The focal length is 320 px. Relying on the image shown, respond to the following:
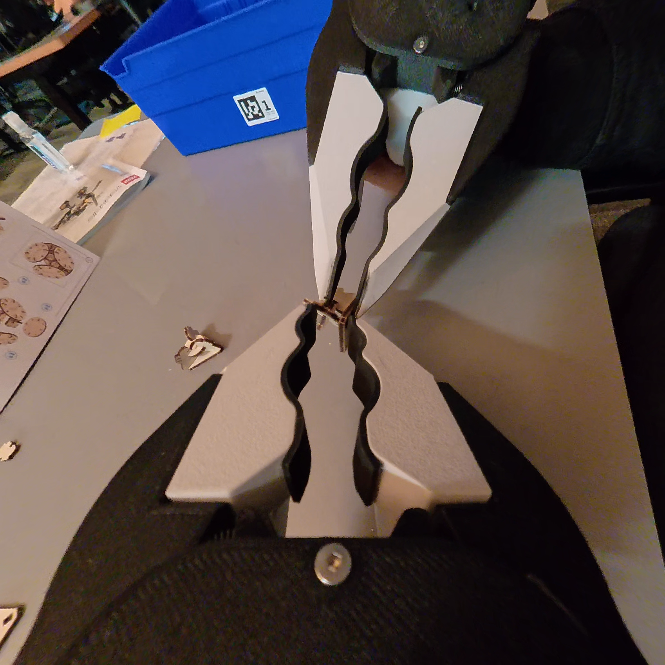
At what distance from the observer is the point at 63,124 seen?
3420 mm

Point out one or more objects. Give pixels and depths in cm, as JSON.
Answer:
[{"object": "finished wooden sub-assembly", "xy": [197, 349], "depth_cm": 22.5}, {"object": "grey table", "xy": [215, 224], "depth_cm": 32.1}, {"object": "blue bin", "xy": [215, 74], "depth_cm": 32.5}]

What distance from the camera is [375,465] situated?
6.9 cm

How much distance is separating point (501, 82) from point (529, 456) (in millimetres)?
160

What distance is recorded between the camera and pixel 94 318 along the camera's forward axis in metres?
0.30

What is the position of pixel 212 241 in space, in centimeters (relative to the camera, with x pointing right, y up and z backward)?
(-11.3, 8.6, -30.8)

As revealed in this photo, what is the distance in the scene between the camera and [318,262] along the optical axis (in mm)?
154

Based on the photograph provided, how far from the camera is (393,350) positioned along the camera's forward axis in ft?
0.35

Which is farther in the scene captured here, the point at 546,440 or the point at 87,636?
the point at 546,440

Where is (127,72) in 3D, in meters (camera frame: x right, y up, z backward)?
(-0.206, 0.261, -0.338)

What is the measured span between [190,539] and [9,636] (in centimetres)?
23.5

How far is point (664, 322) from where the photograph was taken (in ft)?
0.48

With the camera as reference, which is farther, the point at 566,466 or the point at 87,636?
the point at 566,466

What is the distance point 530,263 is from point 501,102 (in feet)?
0.29

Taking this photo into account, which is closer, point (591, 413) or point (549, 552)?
point (549, 552)

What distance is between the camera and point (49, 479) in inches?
8.69

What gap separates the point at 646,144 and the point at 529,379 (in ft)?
0.56

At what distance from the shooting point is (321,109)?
0.15 meters
